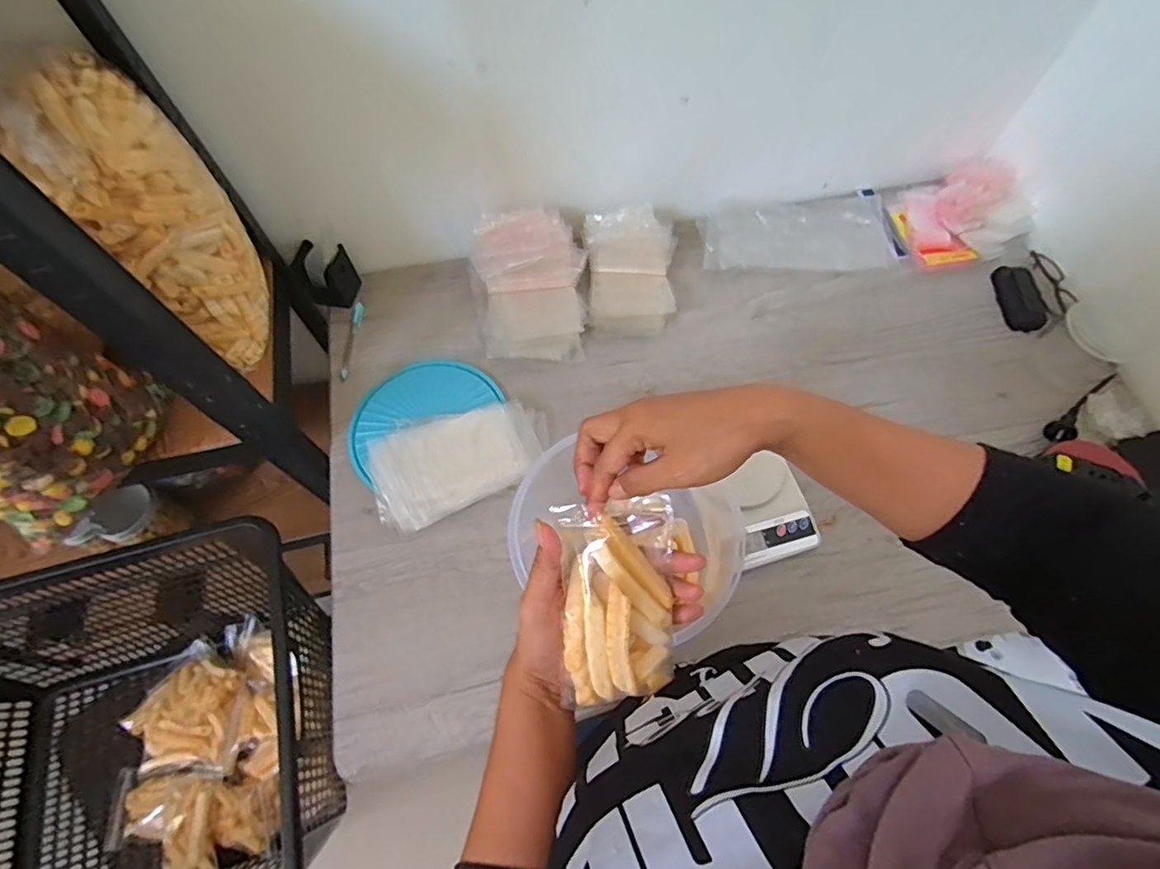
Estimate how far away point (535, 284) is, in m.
0.724
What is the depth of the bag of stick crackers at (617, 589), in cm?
39.5
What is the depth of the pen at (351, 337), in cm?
80.6
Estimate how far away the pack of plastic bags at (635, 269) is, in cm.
81.2
